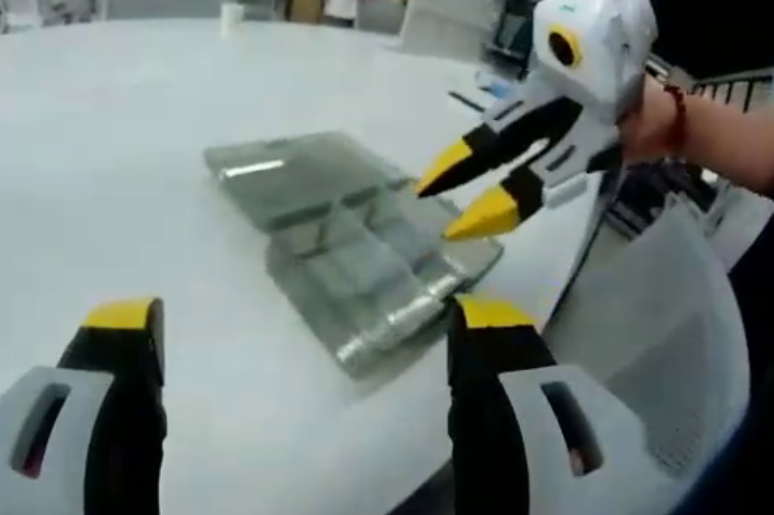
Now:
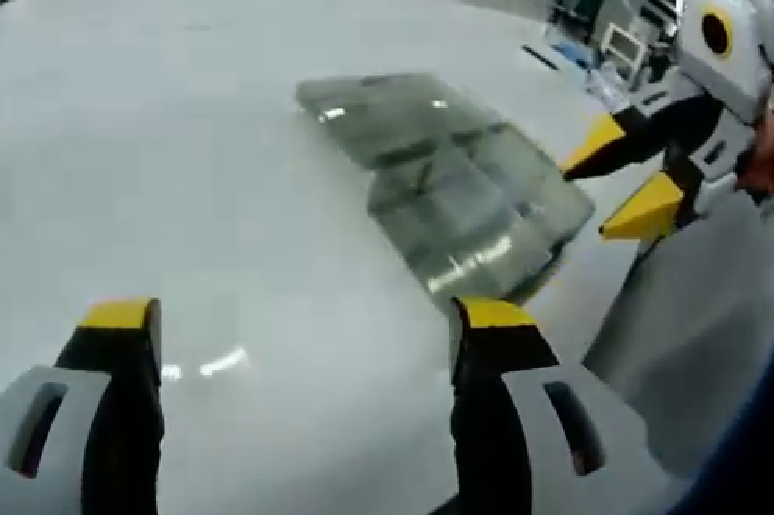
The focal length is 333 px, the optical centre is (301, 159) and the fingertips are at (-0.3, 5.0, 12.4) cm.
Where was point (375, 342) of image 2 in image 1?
[277, 397]
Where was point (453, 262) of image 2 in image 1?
[350, 320]
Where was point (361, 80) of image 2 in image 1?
[265, 143]
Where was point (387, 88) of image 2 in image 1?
[289, 151]
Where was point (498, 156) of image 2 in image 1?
[397, 212]
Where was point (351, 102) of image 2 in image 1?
[251, 166]
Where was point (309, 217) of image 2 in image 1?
[212, 280]
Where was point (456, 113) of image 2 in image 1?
[352, 173]
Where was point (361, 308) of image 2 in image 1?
[266, 365]
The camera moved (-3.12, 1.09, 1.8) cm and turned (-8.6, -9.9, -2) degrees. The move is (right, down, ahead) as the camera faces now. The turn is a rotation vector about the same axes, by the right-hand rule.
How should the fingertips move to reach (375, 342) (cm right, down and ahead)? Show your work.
Match in image 1: (277, 397)
Lens distortion: too large to triangulate
Depth by eye ≈ 16.0 cm
Right of the camera ≈ 4.1 cm
Down from the camera ≈ 10.1 cm
Offset = (right, down, depth) - fingertips = (4.1, 10.1, 16.0) - (-0.3, 5.0, 12.4) = (4.4, 5.1, 3.6) cm
Would the fingertips close on that exact spot? no
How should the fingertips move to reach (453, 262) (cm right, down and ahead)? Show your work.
Match in image 1: (350, 320)
Lens distortion: too large to triangulate
Depth by eye ≈ 16.6 cm
Right of the camera ≈ 8.5 cm
Down from the camera ≈ 5.8 cm
Offset = (right, down, depth) - fingertips = (8.5, 5.8, 16.6) - (-0.3, 5.0, 12.4) = (8.8, 0.8, 4.2) cm
Would the fingertips close on that exact spot? no
